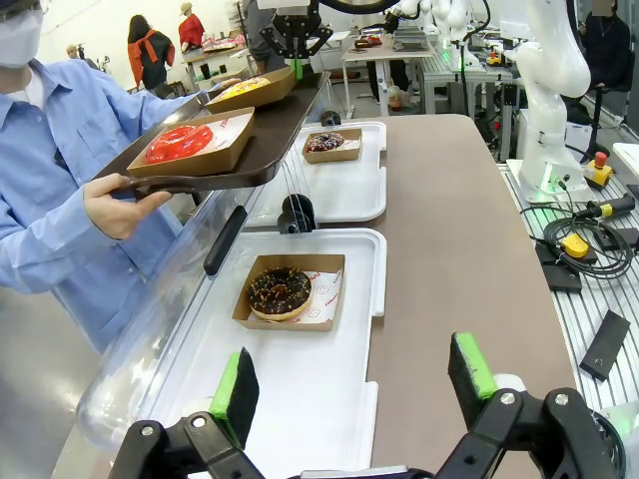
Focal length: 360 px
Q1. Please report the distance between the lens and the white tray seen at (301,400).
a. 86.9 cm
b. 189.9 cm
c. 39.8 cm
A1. c

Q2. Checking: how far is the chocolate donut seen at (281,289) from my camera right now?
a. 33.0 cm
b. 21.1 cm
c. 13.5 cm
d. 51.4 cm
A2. d

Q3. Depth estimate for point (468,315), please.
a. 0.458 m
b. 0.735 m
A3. a

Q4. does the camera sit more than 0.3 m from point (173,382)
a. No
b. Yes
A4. b

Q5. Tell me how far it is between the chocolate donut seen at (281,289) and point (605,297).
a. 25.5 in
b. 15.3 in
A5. a

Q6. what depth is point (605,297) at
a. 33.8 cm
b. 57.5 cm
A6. b

